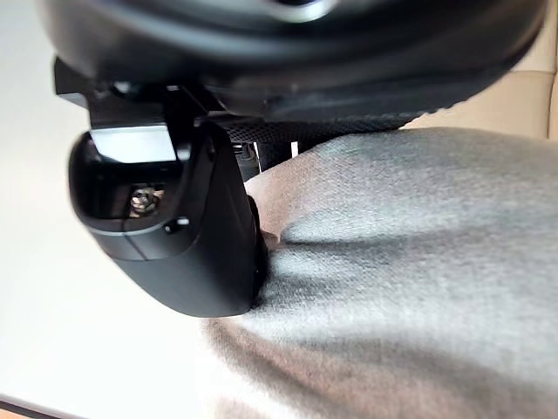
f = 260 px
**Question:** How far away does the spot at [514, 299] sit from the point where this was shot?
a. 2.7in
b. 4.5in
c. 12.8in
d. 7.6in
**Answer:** a

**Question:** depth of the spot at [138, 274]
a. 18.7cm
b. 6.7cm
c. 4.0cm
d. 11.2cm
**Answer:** b

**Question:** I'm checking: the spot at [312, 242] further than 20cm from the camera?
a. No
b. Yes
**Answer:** a

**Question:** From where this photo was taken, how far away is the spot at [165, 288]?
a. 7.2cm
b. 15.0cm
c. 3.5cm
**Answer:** a

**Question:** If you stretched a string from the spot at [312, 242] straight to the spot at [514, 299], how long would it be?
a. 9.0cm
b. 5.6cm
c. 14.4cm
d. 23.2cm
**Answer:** b

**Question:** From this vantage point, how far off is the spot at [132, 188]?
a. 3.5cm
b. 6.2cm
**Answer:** b

